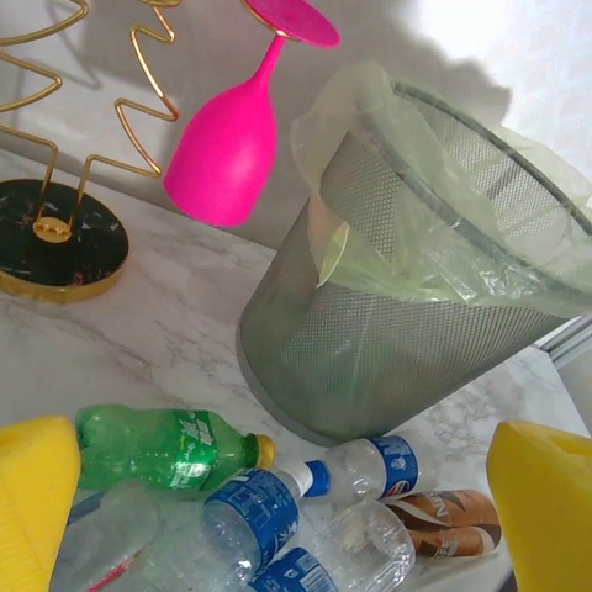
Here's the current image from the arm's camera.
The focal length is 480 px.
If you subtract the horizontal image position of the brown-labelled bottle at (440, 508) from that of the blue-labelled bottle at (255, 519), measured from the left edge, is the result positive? No.
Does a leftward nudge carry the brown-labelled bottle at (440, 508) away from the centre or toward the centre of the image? Toward the centre.
